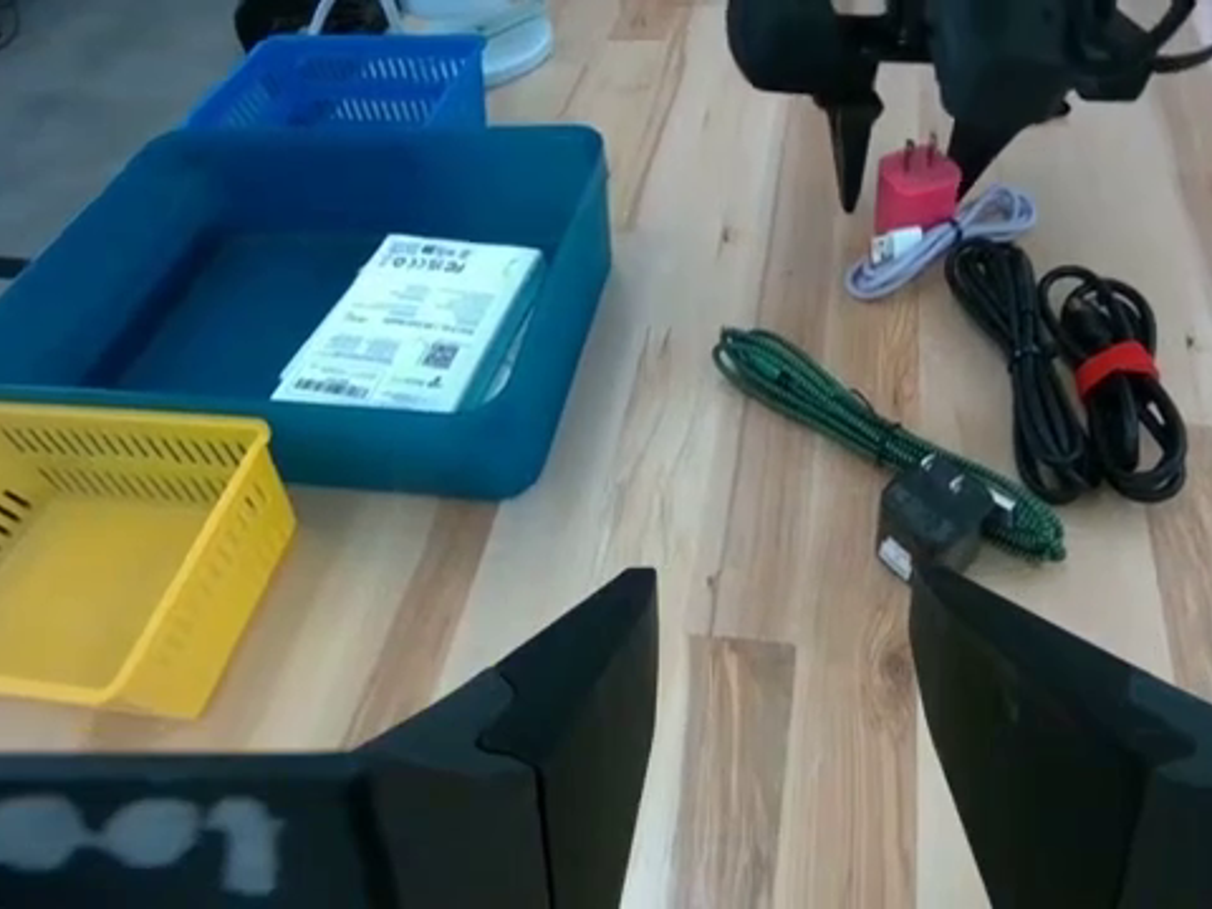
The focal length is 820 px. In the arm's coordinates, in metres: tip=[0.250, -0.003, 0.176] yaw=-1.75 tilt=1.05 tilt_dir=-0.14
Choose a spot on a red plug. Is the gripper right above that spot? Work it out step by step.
Red plug: pixel (917, 188)
Where the gripper would land: below the picture
Error right in the picture: about 0.079 m
Error up in the picture: about 0.301 m
Picture right, in the arm's axes = (cos(yaw), sin(yaw)) = (cos(-1.75), sin(-1.75)) = (-0.178, -0.984)
Picture up, in the arm's axes = (-sin(yaw), cos(yaw)) = (0.984, -0.178)
Move = error right * picture right + error up * picture up = 0.079 * (-0.178, -0.984) + 0.301 * (0.984, -0.178) = (0.282, -0.131) m
Goal = tip + move = (0.250, -0.003) + (0.282, -0.131) = (0.532, -0.134) m
Distance to move = sqrt(0.282^2 + (-0.131)^2) = 0.311 m
Lined up (within 0.02 m)? 0.311 >= 0.02, so no
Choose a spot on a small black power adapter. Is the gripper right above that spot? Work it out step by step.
Small black power adapter: pixel (940, 503)
Where the gripper would land: below the picture
Error right in the picture: about 0.059 m
Error up in the picture: about 0.116 m
Picture right, in the arm's axes = (cos(yaw), sin(yaw)) = (cos(-1.75), sin(-1.75)) = (-0.178, -0.984)
Picture up, in the arm's axes = (-sin(yaw), cos(yaw)) = (0.984, -0.178)
Move = error right * picture right + error up * picture up = 0.059 * (-0.178, -0.984) + 0.116 * (0.984, -0.178) = (0.104, -0.079) m
Goal = tip + move = (0.250, -0.003) + (0.104, -0.079) = (0.354, -0.082) m
Distance to move = sqrt(0.104^2 + (-0.079)^2) = 0.131 m
Lined up (within 0.02 m)? 0.131 >= 0.02, so no
